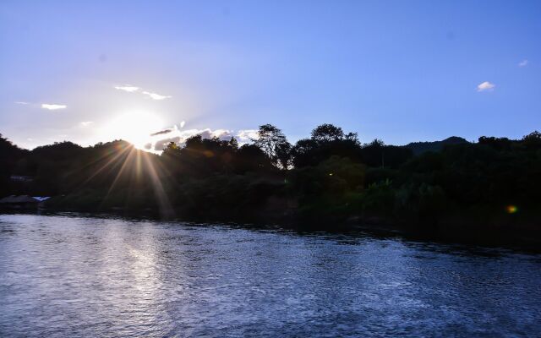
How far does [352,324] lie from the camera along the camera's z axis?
15.8 metres

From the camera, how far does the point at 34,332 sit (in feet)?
46.5

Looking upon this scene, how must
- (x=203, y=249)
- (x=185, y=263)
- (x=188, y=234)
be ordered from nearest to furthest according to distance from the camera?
1. (x=185, y=263)
2. (x=203, y=249)
3. (x=188, y=234)

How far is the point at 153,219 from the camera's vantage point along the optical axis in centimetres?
7262

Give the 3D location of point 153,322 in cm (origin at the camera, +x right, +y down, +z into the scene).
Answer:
(-430, 563, 1552)

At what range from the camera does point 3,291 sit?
1964 cm

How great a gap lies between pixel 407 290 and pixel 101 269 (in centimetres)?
1759

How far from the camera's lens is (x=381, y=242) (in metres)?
41.5

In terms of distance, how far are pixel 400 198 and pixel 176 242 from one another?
128ft

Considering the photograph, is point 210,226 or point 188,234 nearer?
point 188,234

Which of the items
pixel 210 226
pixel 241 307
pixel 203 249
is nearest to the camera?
pixel 241 307

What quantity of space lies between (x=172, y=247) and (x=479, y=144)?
50.9 metres

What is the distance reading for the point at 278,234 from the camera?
1940 inches

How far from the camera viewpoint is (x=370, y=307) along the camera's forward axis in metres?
18.3

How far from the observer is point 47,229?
5056 centimetres

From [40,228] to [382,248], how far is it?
40535 mm

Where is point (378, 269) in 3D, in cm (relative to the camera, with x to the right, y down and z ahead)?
(689, 645, 2700)

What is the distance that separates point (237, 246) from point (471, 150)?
43.3m

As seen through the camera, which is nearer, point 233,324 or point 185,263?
point 233,324

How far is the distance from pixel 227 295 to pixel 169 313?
3603 mm

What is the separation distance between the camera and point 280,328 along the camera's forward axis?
15180mm

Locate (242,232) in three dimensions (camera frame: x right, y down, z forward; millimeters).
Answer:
(-3395, 7651, 50656)

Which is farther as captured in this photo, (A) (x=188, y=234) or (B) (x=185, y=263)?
(A) (x=188, y=234)
